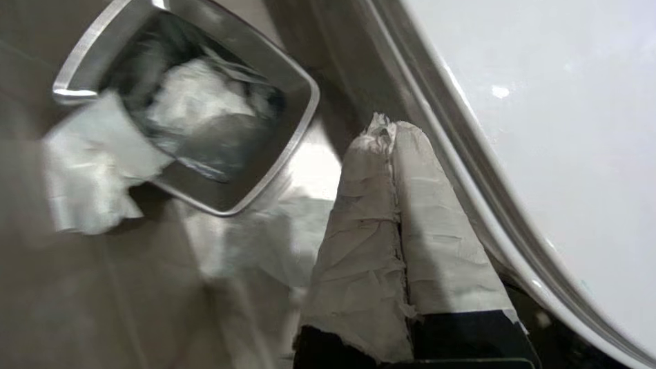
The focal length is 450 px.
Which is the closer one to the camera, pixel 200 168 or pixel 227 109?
pixel 200 168

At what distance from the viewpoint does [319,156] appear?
0.746 metres

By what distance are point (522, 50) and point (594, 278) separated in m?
0.158

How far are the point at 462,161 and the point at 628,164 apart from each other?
109mm

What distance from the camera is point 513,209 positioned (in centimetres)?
29.4

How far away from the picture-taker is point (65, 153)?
41.5cm

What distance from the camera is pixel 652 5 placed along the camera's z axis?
294 mm

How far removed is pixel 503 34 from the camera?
28.8 centimetres

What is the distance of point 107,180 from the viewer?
0.425 meters

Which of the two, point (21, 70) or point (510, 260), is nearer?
point (510, 260)

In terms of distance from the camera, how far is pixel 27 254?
0.337 meters

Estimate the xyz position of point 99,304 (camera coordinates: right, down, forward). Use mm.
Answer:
(-204, 107, 412)

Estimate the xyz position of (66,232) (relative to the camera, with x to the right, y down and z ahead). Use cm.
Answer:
(-22.7, 4.2, 39.9)

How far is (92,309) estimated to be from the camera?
397mm

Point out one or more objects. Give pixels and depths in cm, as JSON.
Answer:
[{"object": "waste bin", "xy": [110, 43], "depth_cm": 44.5}]

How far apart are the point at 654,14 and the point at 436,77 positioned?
162 millimetres

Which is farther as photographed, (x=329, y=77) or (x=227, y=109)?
(x=329, y=77)

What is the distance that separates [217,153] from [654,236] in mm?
386
